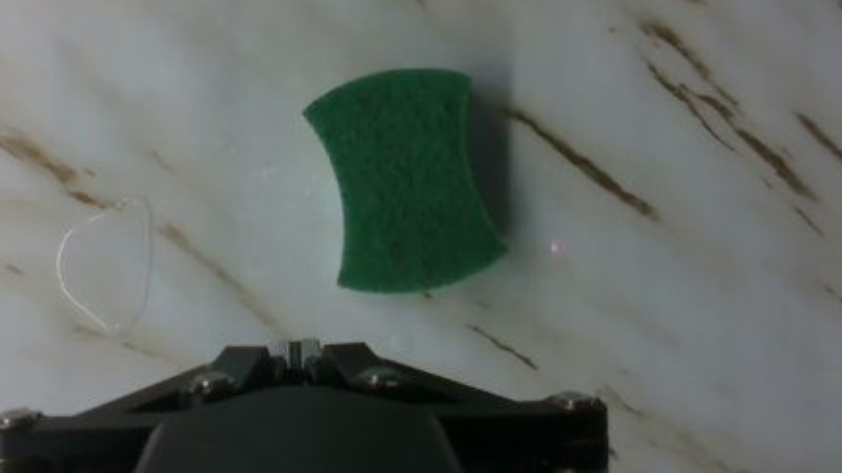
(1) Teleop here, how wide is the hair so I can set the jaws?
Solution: 4.5 cm
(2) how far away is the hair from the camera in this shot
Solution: 42.3 cm
